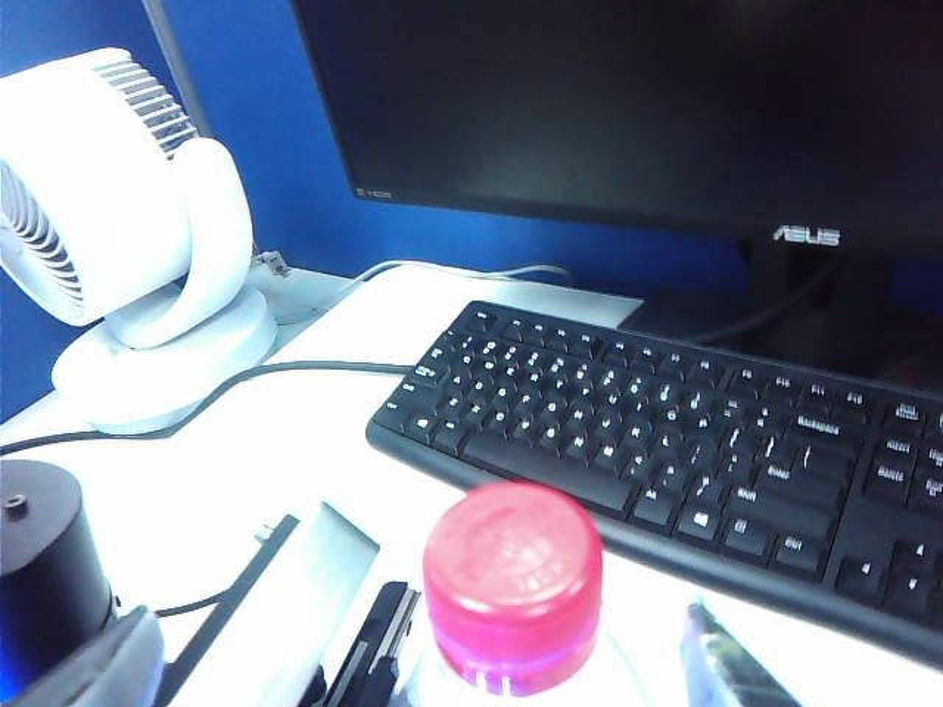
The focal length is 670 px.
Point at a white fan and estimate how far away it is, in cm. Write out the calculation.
Pixel: (123, 202)
Opposite edges: (71, 58), (179, 417)
Span in pixels = √((179 - 71)² + (417 - 58)²) = 375 px
True span ≈ 30.7 cm
Depth = focal length × true span / span in pixels = 670 × 30.7 / 375 = 54.9 cm
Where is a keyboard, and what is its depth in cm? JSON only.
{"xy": [777, 485], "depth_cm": 35.1}
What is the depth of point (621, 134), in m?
0.35
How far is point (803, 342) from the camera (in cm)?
40.7
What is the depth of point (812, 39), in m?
0.28
